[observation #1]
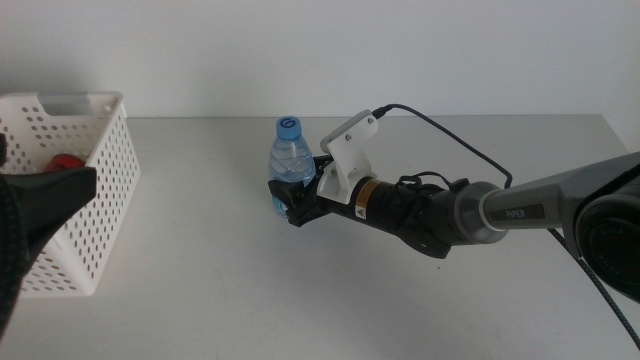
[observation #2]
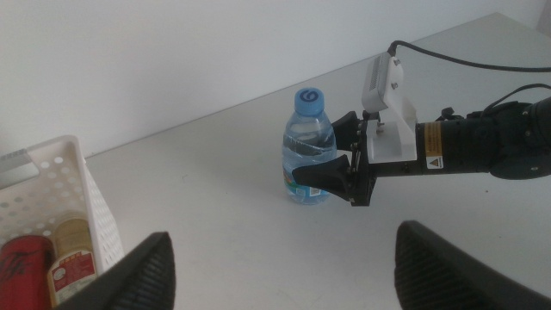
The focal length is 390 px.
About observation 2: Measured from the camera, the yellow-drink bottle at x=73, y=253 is 16.6 inches away.
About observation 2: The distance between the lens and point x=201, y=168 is 23.6 inches.
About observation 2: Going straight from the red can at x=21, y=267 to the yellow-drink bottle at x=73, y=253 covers 2.0 inches.
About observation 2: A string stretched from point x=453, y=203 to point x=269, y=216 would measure 9.4 inches.
